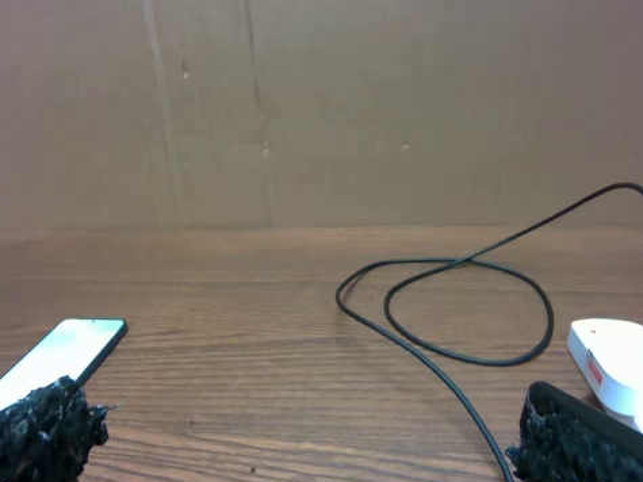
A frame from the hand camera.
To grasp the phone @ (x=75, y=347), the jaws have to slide left.
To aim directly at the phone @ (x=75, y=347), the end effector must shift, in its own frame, down.
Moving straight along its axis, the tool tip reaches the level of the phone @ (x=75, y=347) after 261 millimeters.
